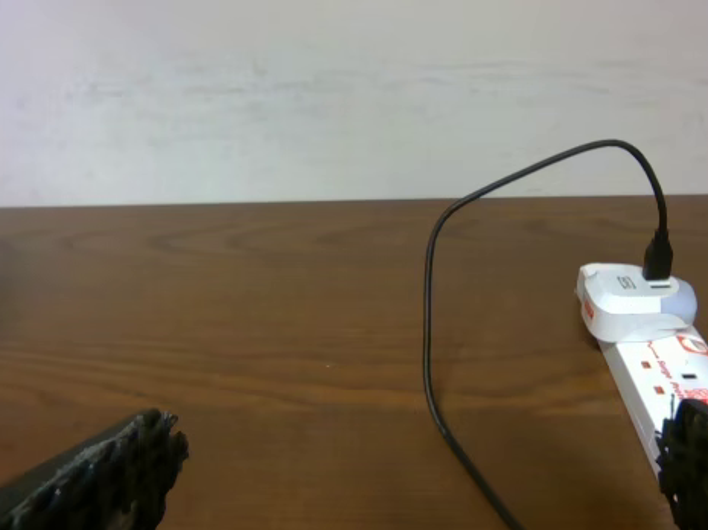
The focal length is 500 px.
The white adapter at column 638, row 309 — depth (millimeters)? Answer: 319 millimeters.
Please say whether the white adapter at column 638, row 309 lies to the right of the robot's hand. (yes/no) Answer: Yes.
